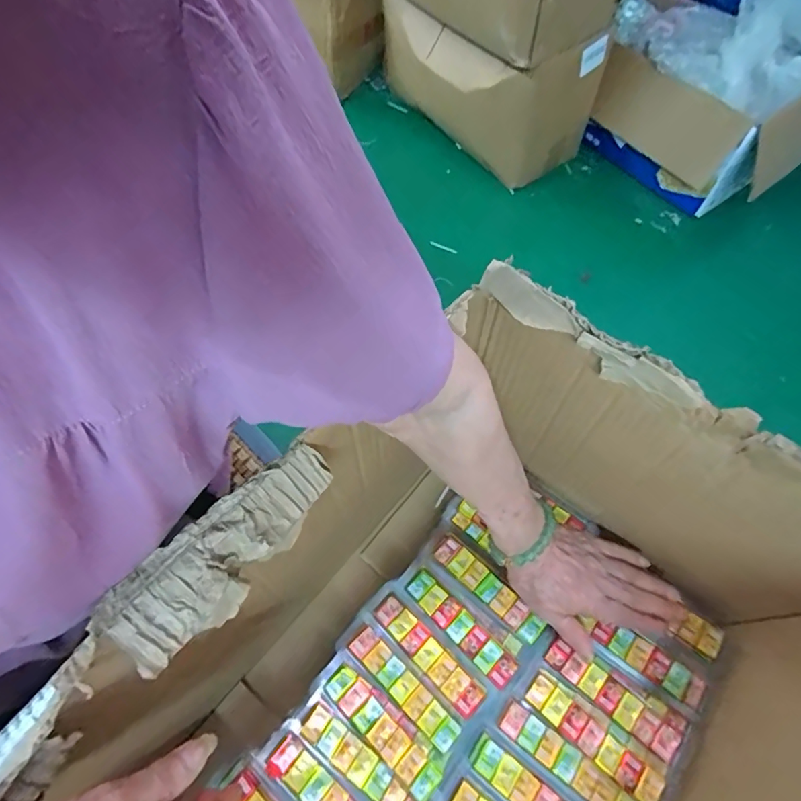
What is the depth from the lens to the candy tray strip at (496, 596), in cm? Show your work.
Edges: (441, 542), (539, 636)
True size across the view ≈ 13.1 cm
Apparent size = √((539 − 441)² + (636 − 542)²) = 136 px
Focal length ≈ 500 px
Depth = focal length × true size / apparent size = 500 × 13.1 / 136 = 48.2 cm
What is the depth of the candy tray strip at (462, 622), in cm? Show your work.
Edges: (414, 576), (512, 677)
True size across the view ≈ 13.1 cm
Apparent size = √((512 − 414)² + (677 − 576)²) = 141 px
Depth = focal length × true size / apparent size = 500 × 13.1 / 141 = 46.5 cm
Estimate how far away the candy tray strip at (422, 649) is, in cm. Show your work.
Edges: (381, 603), (477, 707)
True size across the view ≈ 13.0 cm
Apparent size = √((477 − 381)² + (707 − 603)²) = 142 px
Depth = focal length × true size / apparent size = 500 × 13.0 / 142 = 45.8 cm
